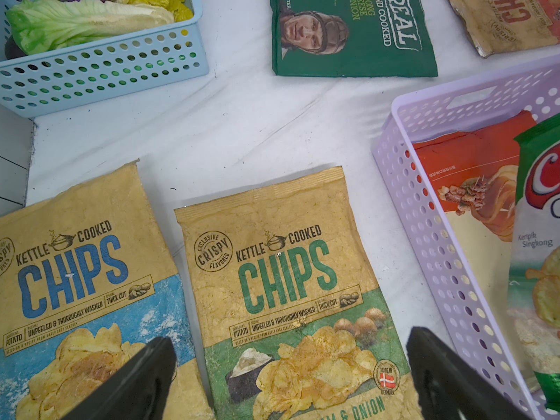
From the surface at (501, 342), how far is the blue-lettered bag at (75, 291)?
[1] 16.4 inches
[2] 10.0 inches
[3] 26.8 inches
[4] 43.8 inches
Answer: [1]
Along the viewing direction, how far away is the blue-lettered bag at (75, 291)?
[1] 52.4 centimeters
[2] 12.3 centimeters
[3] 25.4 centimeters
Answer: [3]
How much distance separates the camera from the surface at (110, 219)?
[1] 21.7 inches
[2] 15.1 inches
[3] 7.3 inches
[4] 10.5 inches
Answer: [4]
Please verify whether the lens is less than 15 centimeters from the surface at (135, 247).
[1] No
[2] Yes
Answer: [1]
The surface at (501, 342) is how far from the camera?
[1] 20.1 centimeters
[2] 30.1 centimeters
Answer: [1]
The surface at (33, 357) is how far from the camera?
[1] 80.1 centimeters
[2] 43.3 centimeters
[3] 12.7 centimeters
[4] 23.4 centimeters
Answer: [4]
